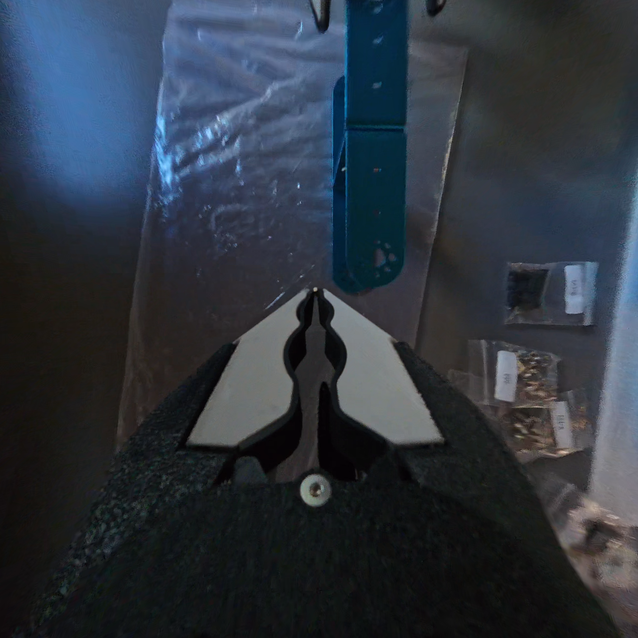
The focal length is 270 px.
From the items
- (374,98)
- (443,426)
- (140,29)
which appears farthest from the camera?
(140,29)

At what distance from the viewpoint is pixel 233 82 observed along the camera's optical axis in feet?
0.521

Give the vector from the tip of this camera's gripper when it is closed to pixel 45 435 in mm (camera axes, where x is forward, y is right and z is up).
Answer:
(13, -169, -87)

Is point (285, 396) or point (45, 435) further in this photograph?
point (45, 435)

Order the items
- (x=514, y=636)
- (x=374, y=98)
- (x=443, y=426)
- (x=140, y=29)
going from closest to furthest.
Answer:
(x=514, y=636), (x=443, y=426), (x=374, y=98), (x=140, y=29)

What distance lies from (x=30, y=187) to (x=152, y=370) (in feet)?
0.422

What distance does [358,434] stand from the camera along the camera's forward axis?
0.068 metres

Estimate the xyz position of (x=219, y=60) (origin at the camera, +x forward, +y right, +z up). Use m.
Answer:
(0.158, -0.058, 0.152)

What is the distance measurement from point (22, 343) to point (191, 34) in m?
0.209

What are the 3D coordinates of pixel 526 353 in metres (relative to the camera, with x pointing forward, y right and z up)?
(0.173, 0.134, -0.022)

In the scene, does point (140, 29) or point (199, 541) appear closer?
point (199, 541)

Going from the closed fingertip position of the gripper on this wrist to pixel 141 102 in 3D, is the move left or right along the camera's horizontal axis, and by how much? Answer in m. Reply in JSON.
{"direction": "left", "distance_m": 0.104}

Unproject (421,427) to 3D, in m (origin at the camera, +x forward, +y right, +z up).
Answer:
(0.067, 0.026, -0.027)

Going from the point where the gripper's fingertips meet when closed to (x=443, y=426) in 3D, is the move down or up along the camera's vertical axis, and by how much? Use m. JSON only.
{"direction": "down", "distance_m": 0.042}

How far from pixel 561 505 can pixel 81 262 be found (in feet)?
1.096

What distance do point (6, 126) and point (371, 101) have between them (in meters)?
0.210

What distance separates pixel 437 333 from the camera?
0.562ft

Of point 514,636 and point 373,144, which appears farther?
point 373,144

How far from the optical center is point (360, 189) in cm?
11.0

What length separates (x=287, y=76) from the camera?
16.0cm

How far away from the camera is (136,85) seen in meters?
0.157

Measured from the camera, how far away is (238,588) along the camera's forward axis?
1.58 inches

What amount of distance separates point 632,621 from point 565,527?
3.62 inches

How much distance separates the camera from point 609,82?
167 mm

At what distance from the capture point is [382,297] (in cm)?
16.9

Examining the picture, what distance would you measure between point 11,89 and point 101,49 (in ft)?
0.187

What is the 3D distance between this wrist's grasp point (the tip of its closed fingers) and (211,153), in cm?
10.6
